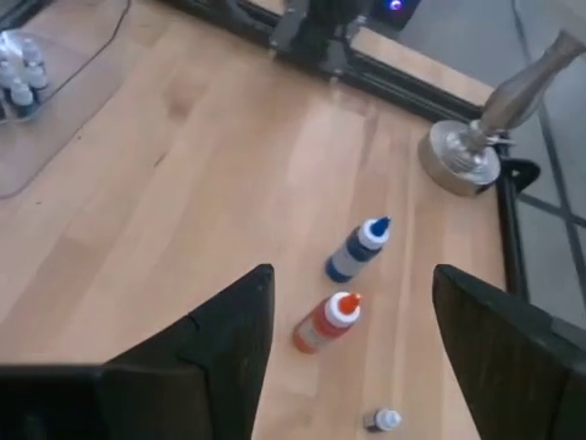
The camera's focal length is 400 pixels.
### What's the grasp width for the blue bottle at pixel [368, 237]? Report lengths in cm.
3.2

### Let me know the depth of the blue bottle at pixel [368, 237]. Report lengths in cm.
38.7

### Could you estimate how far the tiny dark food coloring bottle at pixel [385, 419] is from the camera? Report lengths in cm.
35.6

